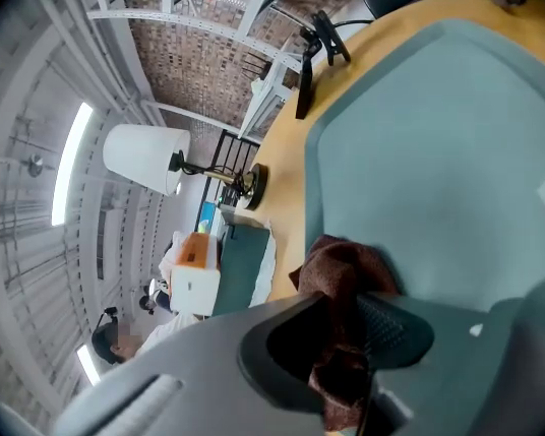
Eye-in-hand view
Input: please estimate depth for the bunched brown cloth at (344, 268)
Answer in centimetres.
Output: roughly 10.7cm
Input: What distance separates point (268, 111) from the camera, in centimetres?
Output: roughly 101.7cm
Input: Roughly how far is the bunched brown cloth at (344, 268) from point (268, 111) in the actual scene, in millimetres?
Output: roughly 1241mm
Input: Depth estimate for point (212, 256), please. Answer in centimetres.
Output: roughly 25.5cm
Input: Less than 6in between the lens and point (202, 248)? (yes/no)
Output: no
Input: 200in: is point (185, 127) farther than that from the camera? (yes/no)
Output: no
